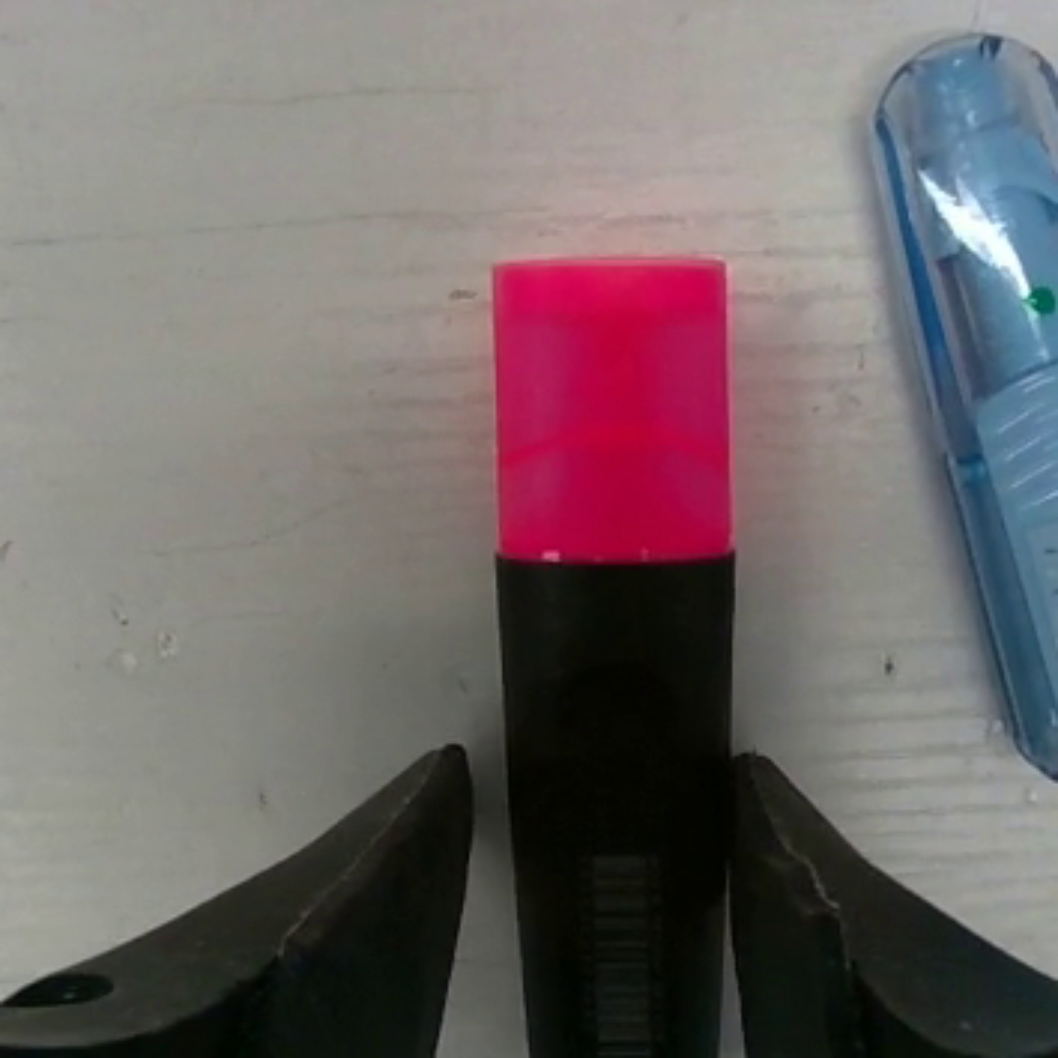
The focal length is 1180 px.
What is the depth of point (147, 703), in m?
0.149
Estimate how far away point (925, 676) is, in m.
0.148
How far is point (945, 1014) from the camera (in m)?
0.071
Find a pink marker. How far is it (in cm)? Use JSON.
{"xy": [608, 345], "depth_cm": 12.5}
